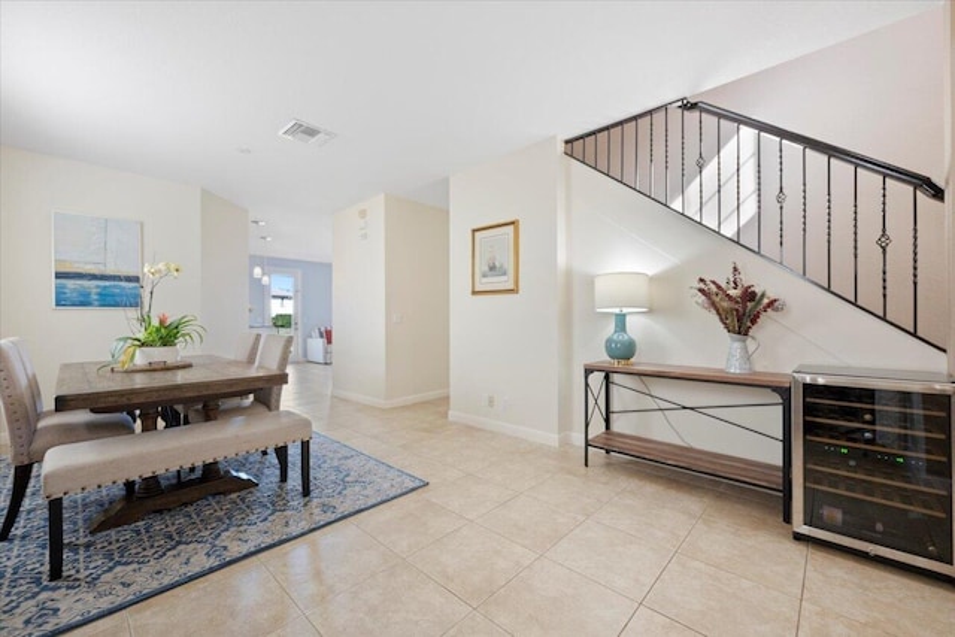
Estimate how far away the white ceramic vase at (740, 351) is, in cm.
236.7
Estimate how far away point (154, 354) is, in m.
2.602
